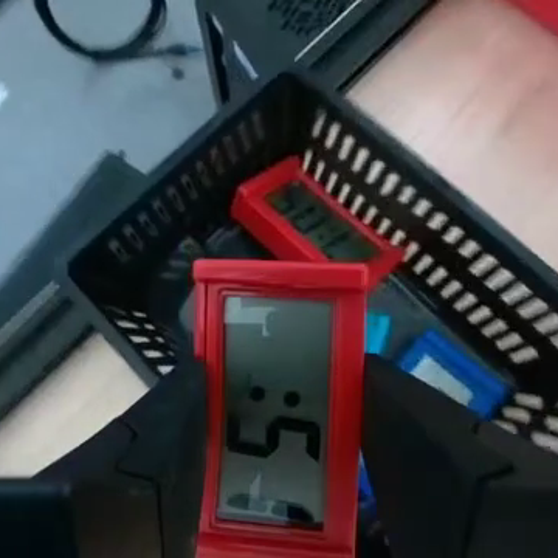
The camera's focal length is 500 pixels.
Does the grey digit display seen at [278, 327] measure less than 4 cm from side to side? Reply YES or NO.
YES

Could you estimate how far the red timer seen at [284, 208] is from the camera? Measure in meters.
Roughly 0.192 m

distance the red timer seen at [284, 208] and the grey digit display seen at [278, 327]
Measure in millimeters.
Roughly 103 mm

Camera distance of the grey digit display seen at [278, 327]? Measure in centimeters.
Roughly 9.7 cm

